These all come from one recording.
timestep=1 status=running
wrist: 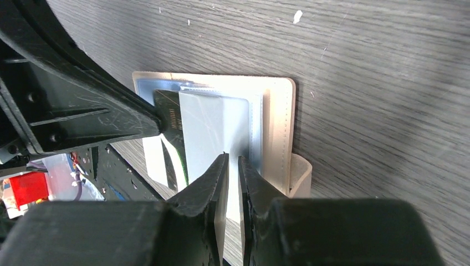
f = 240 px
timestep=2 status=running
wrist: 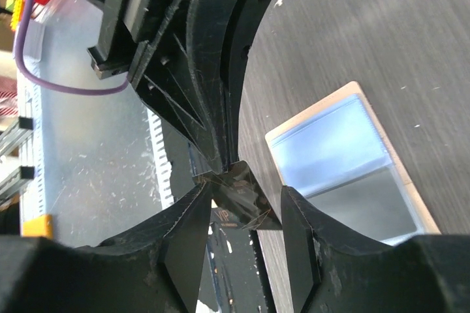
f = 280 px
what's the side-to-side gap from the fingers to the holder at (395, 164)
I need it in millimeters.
Right by 123 mm
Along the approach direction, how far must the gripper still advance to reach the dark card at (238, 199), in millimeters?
About 11 mm
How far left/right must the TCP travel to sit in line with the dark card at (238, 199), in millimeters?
Left by 4 mm
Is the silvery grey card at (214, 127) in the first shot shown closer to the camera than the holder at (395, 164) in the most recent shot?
Yep
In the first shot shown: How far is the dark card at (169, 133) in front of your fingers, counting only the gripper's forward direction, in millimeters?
About 36 mm
